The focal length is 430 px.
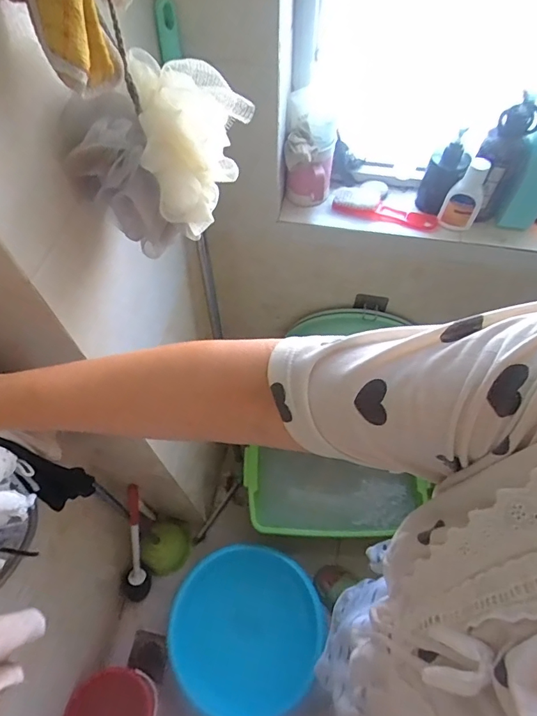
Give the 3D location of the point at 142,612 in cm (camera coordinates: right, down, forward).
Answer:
(-40.2, 81.6, 137.7)

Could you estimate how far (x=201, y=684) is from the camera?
1136 mm

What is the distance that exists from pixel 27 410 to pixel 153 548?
124.8cm

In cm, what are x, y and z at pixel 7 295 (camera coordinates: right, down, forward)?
(-25.0, -6.0, 41.3)

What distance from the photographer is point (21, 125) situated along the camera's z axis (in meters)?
0.350

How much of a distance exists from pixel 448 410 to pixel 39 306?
1.241ft

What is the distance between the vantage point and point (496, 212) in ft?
2.540

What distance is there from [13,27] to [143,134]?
0.385 feet

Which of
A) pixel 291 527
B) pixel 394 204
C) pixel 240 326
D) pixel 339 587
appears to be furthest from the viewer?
pixel 339 587

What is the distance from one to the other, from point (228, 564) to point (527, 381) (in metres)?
1.241

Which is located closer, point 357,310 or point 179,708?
point 357,310

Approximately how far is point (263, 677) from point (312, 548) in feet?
1.901

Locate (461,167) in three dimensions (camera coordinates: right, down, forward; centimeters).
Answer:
(32.1, -31.8, 71.5)

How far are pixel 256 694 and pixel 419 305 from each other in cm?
109.9

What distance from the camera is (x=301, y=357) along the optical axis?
0.969 feet

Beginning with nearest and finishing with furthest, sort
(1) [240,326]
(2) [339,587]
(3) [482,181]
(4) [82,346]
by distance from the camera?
(4) [82,346], (3) [482,181], (1) [240,326], (2) [339,587]

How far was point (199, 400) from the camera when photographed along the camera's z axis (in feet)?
1.029

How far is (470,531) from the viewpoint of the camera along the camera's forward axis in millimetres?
249

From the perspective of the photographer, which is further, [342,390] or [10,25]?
[10,25]

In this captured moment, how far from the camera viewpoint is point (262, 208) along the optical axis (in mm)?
819

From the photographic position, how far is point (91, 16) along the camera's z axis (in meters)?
0.318

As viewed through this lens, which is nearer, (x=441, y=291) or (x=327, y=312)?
(x=441, y=291)

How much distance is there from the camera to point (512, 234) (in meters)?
0.780
